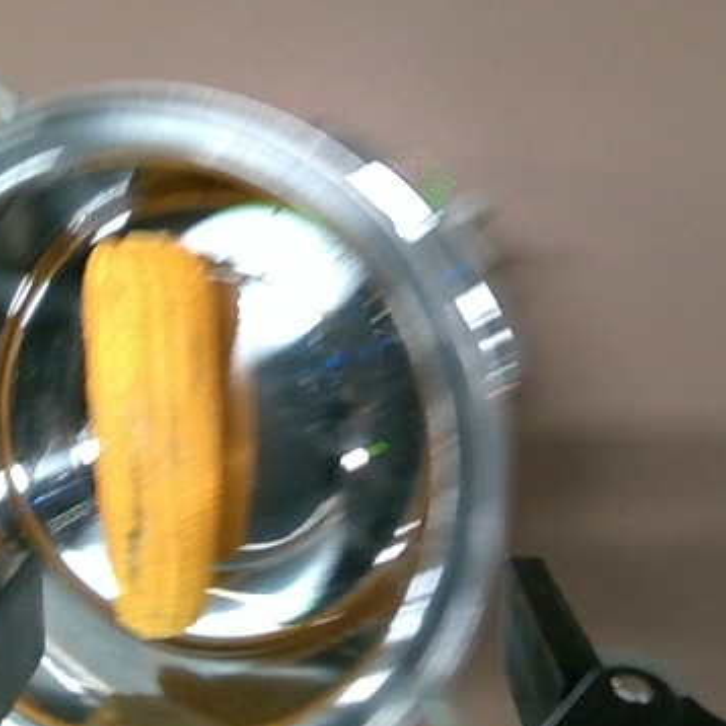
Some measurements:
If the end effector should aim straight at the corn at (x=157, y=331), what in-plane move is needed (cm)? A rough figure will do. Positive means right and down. (-5, -3)
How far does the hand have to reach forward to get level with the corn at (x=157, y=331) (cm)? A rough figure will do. 12
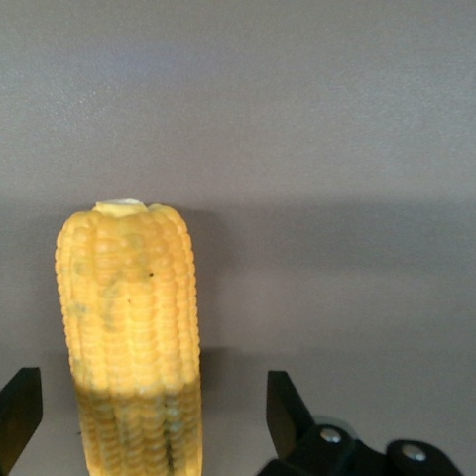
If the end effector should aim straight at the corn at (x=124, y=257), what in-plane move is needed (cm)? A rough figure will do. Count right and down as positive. (-1, -6)
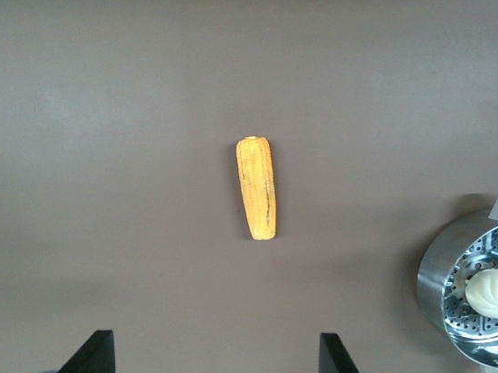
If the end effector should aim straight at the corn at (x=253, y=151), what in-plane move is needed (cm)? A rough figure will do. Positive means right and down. (3, -11)
